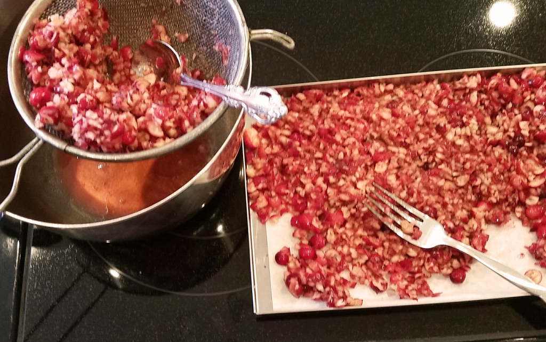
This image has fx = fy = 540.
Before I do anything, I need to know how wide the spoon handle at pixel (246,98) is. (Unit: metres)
0.02 m
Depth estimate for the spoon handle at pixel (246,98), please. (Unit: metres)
0.48 m
